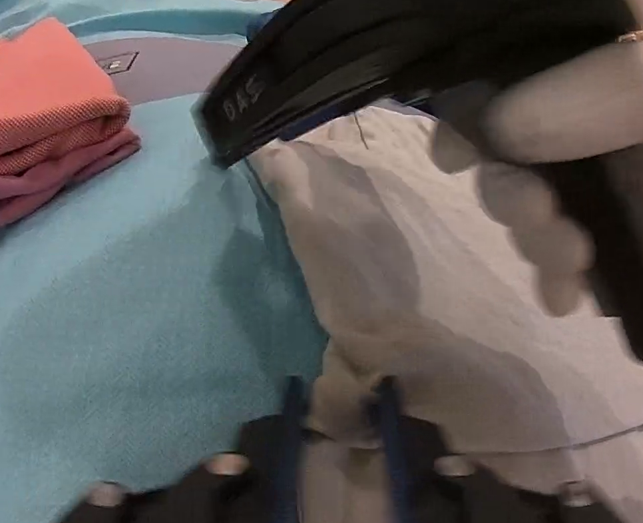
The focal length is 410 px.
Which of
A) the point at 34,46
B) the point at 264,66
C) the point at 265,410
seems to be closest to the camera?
the point at 264,66

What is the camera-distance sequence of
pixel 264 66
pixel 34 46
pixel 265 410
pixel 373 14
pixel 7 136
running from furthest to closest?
pixel 34 46, pixel 7 136, pixel 265 410, pixel 264 66, pixel 373 14

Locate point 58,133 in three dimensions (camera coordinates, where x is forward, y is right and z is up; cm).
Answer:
(17.2, -13.5, 6.7)

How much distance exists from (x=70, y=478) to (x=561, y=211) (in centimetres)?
15.5

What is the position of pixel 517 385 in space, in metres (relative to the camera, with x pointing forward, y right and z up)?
(0.139, 0.075, -0.047)

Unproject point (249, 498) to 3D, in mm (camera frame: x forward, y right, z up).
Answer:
(70, -15, -46)

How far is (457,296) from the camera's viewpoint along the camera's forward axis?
160 millimetres

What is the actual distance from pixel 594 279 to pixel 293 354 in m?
0.10

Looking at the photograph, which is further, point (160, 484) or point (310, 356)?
point (310, 356)

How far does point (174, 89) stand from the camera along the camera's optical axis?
268 millimetres

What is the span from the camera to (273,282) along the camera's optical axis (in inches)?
6.35

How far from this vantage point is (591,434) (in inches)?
5.24

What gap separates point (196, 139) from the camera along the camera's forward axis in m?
0.22

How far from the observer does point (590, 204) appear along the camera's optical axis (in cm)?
8.1

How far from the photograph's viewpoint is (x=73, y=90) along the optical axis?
0.19m

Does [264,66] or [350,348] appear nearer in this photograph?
[264,66]

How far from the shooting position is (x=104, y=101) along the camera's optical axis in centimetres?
18.5

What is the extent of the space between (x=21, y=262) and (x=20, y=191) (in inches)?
1.76

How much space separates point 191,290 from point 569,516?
0.14 metres

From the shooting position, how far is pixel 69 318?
130mm

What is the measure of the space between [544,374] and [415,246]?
0.08 m

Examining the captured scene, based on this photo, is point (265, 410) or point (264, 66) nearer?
point (264, 66)

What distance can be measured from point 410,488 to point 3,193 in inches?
8.45
